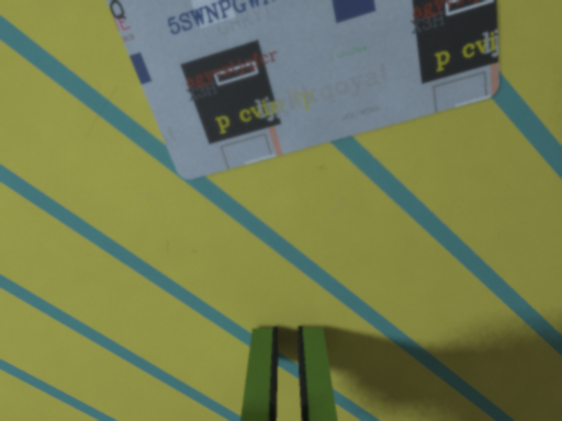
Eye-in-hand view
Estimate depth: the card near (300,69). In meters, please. 0.08 m
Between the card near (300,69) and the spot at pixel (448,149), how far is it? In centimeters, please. 5 cm
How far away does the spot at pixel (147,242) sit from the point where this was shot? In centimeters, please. 10 cm
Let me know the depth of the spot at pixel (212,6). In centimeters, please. 8 cm
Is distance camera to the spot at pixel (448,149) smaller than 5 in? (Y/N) Y
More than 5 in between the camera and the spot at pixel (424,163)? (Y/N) N
